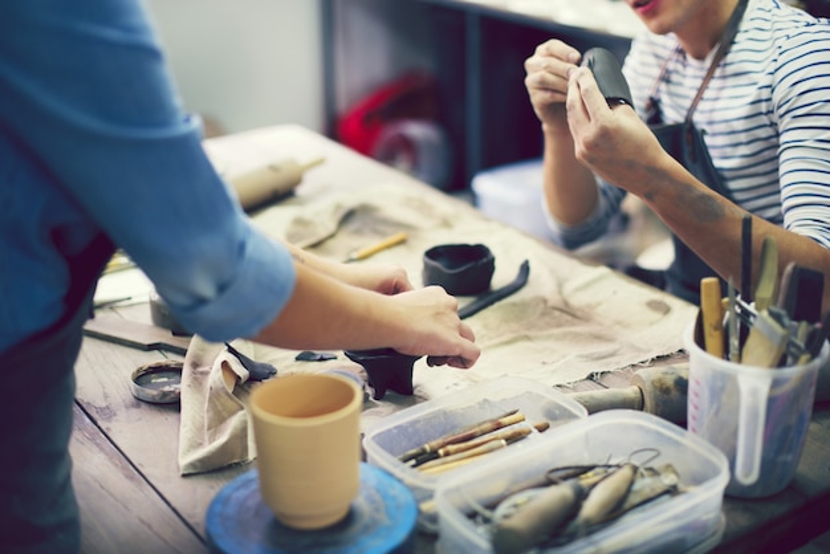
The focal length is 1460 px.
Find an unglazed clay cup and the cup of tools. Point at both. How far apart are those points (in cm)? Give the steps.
Unglazed clay cup: pixel (308, 447), depth: about 110.0 cm
Cup of tools: pixel (751, 414), depth: about 117.3 cm
Offset across the image: about 35.0 cm
Depth offset = 117.3 - 110.0 = 7.3 cm
Distance = sqrt(offset across the image^2 + depth offset^2) = sqrt(35.0^2 + 7.3^2) = 35.8 cm
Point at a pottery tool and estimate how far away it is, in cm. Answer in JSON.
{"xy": [475, 447], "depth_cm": 125.6}
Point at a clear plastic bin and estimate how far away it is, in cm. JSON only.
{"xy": [456, 419], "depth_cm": 132.1}
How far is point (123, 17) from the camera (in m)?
1.003
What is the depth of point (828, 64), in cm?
158.3
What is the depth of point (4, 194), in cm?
103.7
